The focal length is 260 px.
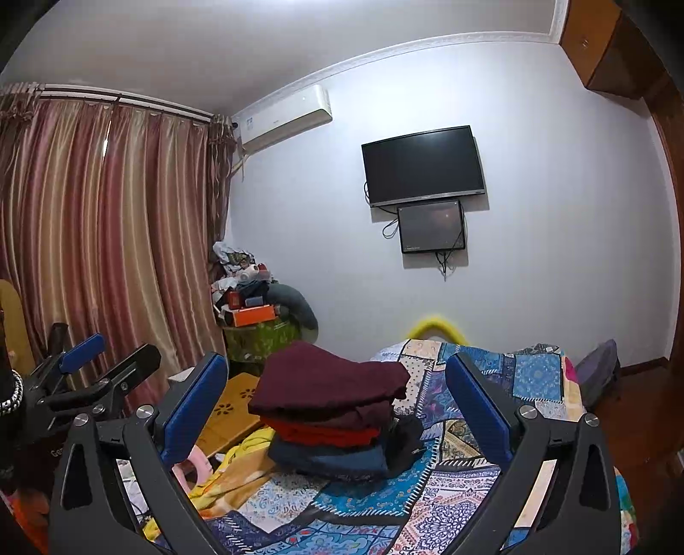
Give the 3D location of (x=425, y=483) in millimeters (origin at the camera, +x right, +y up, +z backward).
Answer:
(167, -366, -353)

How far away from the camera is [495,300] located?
137.1 centimetres

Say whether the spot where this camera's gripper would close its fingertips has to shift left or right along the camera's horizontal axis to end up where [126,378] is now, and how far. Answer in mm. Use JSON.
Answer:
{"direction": "left", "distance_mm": 109}

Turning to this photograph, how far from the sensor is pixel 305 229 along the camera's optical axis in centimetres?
189.5

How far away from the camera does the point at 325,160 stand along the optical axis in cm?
174.6

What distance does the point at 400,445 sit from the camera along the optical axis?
512 mm

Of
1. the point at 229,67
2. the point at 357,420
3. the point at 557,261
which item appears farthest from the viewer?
the point at 229,67

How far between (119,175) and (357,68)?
1873mm

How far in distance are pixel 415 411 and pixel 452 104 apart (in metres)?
1.72

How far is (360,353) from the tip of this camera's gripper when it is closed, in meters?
1.78

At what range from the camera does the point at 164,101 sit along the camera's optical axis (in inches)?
55.69

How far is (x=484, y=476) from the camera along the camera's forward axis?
0.31 m

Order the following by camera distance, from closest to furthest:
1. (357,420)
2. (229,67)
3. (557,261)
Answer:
1. (357,420)
2. (557,261)
3. (229,67)

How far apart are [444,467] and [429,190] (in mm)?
1408

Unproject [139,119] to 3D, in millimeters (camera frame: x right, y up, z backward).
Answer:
(-1462, 1227, -1284)

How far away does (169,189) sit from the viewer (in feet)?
5.21

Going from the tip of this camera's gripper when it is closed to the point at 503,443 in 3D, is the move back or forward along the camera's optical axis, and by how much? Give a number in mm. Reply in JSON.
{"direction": "back", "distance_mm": 60}

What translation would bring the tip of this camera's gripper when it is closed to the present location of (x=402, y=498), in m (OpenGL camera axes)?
(0.120, -0.338, -0.202)

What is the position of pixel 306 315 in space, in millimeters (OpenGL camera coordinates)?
(-188, -233, -1853)

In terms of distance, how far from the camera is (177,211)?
164.9 centimetres

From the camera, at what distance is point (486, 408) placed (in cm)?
8.7

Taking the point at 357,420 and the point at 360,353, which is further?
the point at 360,353

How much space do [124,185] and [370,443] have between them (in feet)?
6.34

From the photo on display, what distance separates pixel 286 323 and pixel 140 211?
4.340ft

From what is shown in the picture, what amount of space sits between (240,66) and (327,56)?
637 millimetres

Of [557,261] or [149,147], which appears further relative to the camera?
[149,147]
